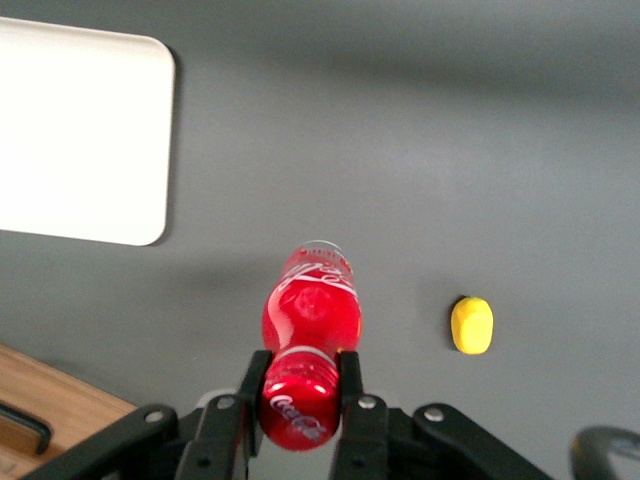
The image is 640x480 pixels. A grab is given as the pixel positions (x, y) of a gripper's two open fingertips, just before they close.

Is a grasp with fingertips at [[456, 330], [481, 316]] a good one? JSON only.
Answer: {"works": false, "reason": "too_narrow"}

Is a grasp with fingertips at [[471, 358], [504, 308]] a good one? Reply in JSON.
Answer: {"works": false, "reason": "slips"}

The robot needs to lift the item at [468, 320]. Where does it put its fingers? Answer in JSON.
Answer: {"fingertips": [[444, 336], [493, 310]]}

